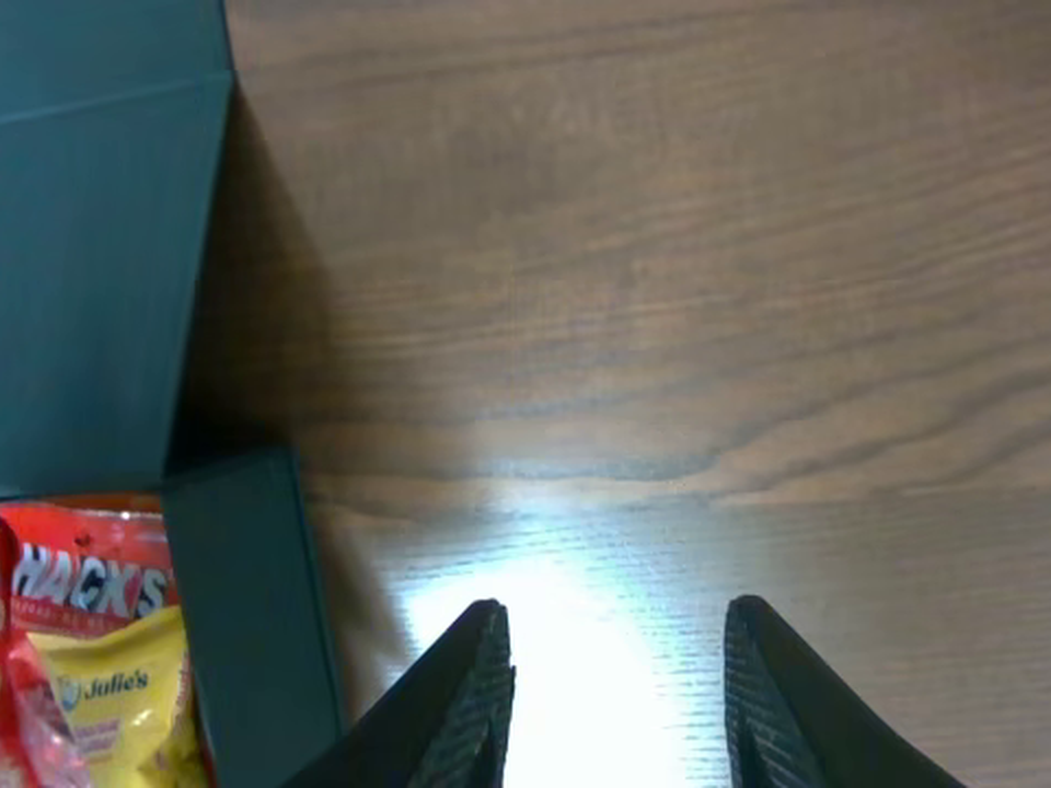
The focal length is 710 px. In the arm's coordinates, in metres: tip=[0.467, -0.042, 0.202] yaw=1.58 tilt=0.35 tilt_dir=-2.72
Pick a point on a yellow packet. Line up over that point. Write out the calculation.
Yellow packet: at (121, 677)
Where the gripper would land: (684, 421)
Gap right in the picture ~ -0.207 m
Gap up in the picture ~ -0.091 m
Picture right, in the arm's axes = (cos(yaw), sin(yaw)) = (cos(1.58), sin(1.58)) = (-0.009, 1.000)
Picture up, in the arm's axes = (-sin(yaw), cos(yaw)) = (-1.000, -0.009)
Move = gap right * picture right + gap up * picture up = -0.207 * (-0.009, 1.000) + (-0.091) * (-1.000, -0.009) = (0.093, -0.206) m
Target = tip + move = (0.467, -0.042) + (0.093, -0.206) = (0.560, -0.248) m
Length of the move = sqrt(0.093**2 + (-0.206)**2) = 0.226 m
Lined up already (within 0.02 m)? 0.226 >= 0.02, so no
